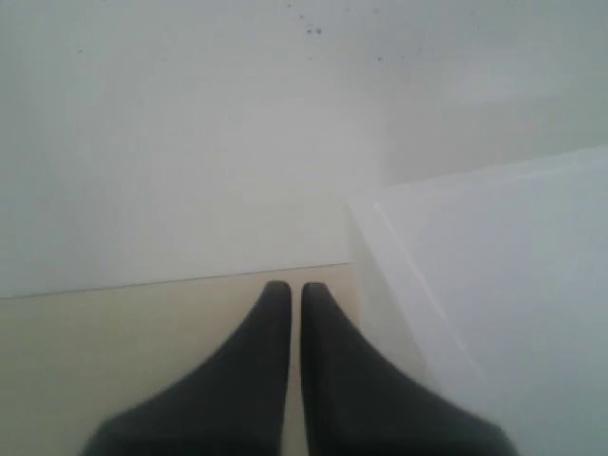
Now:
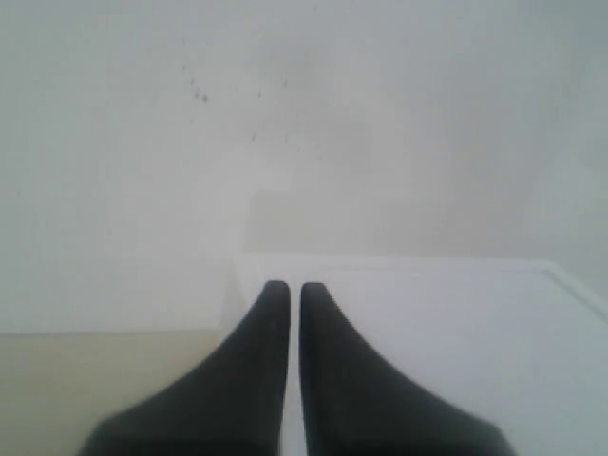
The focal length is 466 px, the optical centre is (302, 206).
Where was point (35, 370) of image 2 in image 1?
[213, 316]
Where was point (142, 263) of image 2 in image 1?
[282, 211]
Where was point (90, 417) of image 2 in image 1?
hidden
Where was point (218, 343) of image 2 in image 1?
[371, 278]
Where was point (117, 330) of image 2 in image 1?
[275, 274]
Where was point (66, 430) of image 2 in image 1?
hidden
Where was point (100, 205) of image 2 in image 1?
[229, 164]
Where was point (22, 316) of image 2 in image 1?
[195, 271]
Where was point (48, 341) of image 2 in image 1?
[222, 289]
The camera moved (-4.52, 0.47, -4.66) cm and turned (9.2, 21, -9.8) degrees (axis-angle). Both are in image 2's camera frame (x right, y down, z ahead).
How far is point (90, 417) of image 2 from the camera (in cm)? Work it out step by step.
In image 1: hidden, so can't triangulate
Estimated depth ≈ 50.8 cm
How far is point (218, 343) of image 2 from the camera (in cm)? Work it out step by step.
In image 1: (371, 278)
Lens distortion: small
Corrected for the turn = (371, 278) rotated by (-9.2, -21, 9.8) degrees = (177, 356)
Shift in x = 177 − 218 = -41 px
Pixels from centre = 177 − 302 = -125 px
Depth = (focal length × move right − pixels from centre × move ahead) / shift = (466 × (-4.52) − (-125) × (-4.66)) / (-41) = (-2106.32 − 582.5) / (-41) = -2688.82 / (-41) = 65.6 cm
